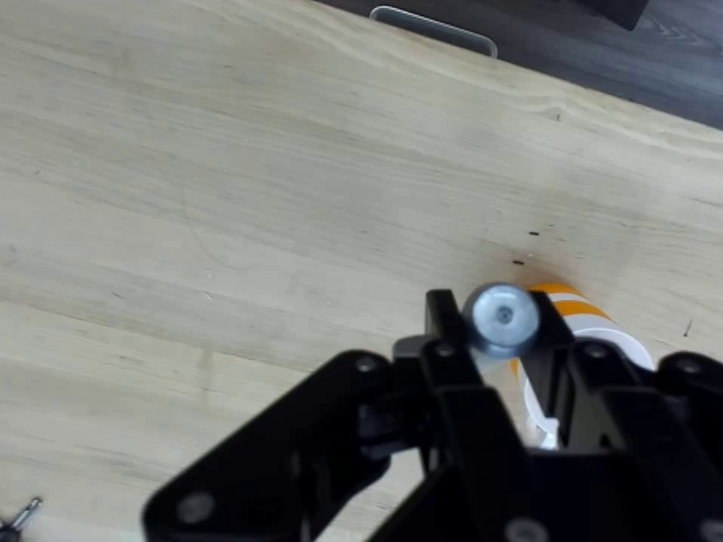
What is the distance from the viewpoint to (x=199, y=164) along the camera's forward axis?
35.1 centimetres

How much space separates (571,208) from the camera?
35.2 cm

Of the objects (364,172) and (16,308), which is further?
(16,308)

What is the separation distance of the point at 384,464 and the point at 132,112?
29.6 centimetres

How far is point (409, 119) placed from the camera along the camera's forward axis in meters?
0.34

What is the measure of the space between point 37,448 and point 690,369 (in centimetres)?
44.5

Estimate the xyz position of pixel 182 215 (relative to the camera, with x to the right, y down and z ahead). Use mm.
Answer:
(-114, -35, 361)

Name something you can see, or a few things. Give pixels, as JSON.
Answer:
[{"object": "cup", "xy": [586, 320]}]

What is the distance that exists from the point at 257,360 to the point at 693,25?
3.830ft

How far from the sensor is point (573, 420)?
0.12 m

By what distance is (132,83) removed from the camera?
33.7cm

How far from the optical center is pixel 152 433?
412 mm

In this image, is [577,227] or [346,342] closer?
[577,227]

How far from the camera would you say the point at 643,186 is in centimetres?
34.6

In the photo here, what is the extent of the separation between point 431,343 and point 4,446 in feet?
1.36

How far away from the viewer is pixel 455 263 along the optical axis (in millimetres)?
366

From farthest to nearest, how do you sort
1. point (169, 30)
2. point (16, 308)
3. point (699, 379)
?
point (16, 308) → point (169, 30) → point (699, 379)

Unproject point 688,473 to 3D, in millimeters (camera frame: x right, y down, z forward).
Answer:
(49, 30, 79)
